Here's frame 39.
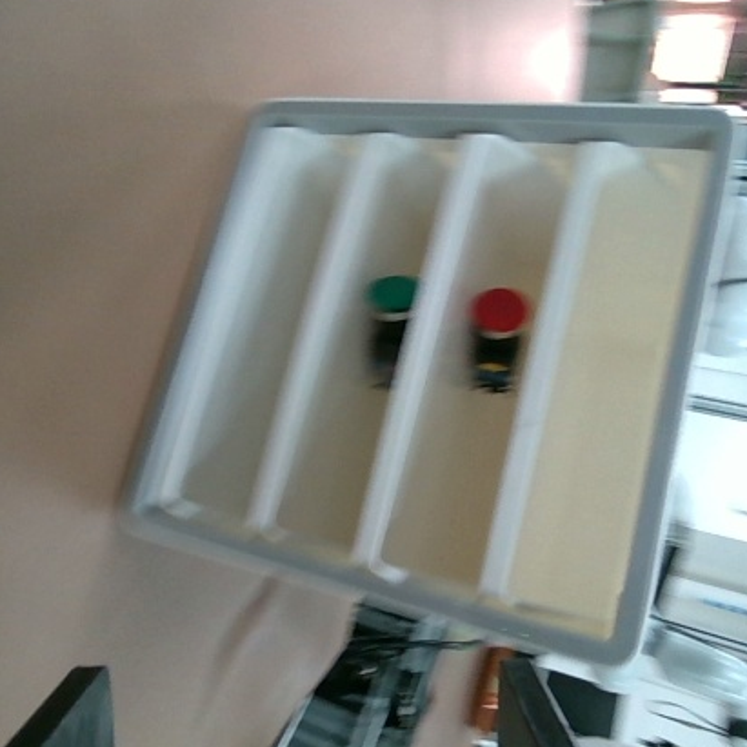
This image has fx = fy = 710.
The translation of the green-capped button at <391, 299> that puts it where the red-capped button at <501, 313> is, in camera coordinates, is 0.072 m to the right, 0.009 m down and 0.001 m forward.
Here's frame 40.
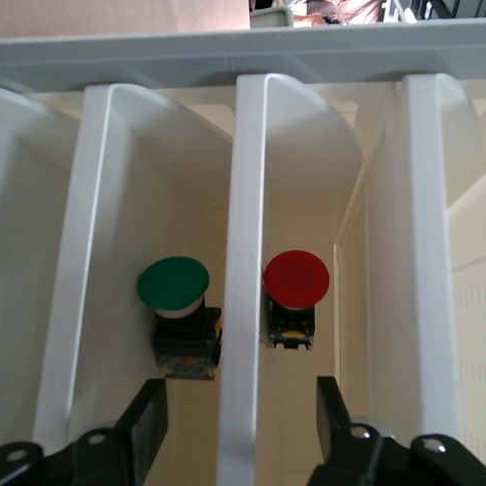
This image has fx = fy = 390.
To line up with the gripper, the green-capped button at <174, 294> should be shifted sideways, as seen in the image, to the right.
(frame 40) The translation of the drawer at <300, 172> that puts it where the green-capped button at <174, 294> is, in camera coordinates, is 0.068 m to the left, 0.069 m down and 0.025 m back.
